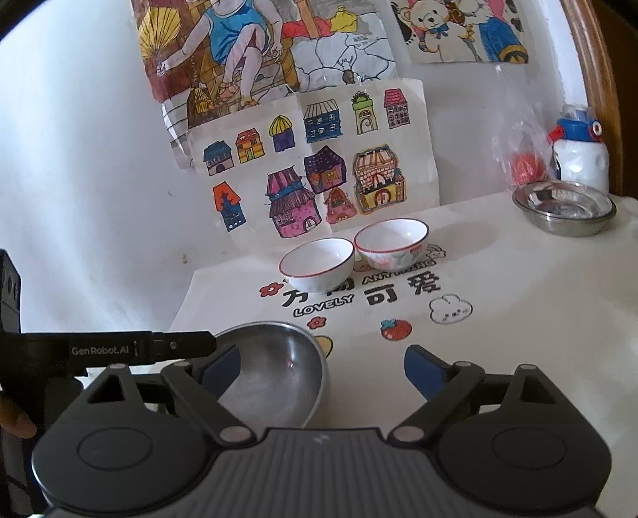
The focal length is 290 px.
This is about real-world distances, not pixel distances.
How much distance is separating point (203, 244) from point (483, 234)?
44.5cm

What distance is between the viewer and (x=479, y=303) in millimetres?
248

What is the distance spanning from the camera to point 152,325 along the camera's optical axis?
1.871 ft

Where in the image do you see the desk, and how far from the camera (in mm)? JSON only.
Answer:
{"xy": [518, 319], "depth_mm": 213}

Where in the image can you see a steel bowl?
(275, 371)

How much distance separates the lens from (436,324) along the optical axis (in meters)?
0.244

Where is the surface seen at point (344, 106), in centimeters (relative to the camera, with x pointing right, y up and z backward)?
(3.4, 25.6, -39.0)

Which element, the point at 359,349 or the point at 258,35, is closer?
the point at 359,349

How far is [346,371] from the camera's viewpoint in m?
0.230

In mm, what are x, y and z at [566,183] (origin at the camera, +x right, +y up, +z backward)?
(393, 151, -336)

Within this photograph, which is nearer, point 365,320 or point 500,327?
point 500,327

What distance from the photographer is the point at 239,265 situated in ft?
1.540

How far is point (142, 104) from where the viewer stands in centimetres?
35.9

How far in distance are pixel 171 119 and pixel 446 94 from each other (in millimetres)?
438

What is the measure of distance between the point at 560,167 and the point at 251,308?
53.3 centimetres

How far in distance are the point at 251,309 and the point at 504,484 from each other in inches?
13.31

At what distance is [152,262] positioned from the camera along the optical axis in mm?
500

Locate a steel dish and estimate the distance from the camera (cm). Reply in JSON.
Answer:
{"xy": [564, 209], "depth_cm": 31.4}

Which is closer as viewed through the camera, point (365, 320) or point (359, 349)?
point (359, 349)

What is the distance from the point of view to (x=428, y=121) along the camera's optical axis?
40.4cm
